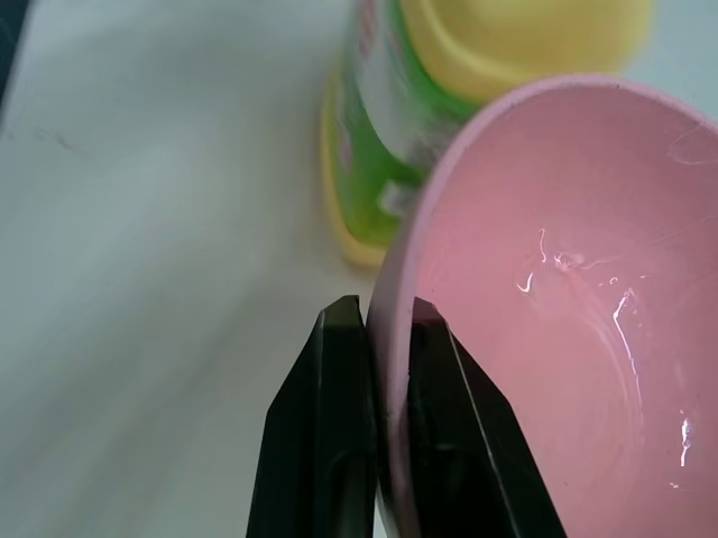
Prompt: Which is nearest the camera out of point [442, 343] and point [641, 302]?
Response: point [442, 343]

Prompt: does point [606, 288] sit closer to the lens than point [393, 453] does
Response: no

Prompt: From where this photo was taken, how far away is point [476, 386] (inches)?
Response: 2.5 inches

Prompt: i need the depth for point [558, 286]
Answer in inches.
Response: 5.7 inches

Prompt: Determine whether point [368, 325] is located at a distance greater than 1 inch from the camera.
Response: yes

